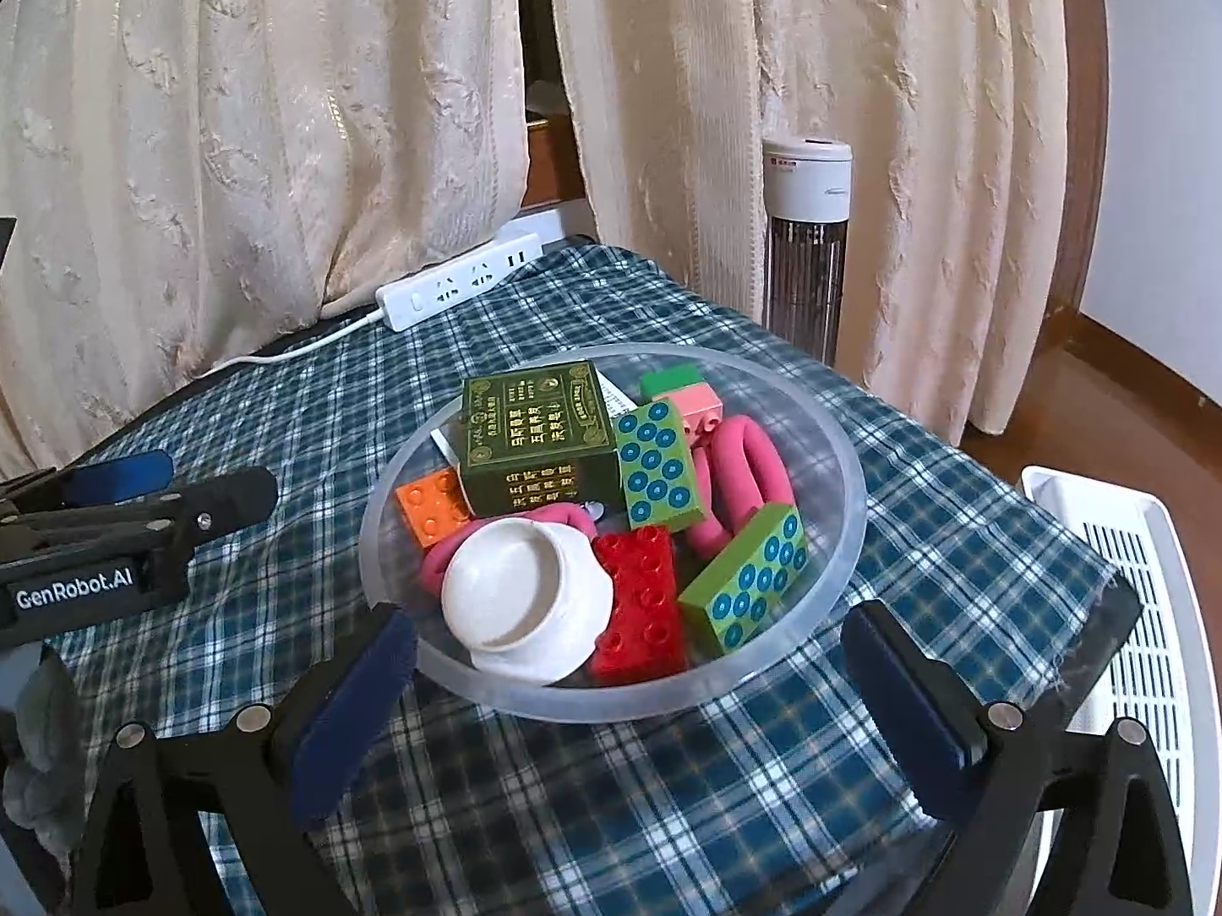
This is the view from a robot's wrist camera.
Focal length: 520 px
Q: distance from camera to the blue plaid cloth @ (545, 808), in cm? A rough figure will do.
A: Its depth is about 14 cm.
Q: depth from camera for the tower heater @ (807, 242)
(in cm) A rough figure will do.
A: Depth: 59 cm.
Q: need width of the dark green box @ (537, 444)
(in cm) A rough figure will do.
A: Around 7 cm, I'd say.
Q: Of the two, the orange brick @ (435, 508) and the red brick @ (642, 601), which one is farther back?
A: It would be the orange brick.
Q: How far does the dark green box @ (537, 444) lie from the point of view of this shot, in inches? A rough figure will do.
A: Its depth is about 8 in.
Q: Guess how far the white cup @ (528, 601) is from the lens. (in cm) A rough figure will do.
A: Around 17 cm.
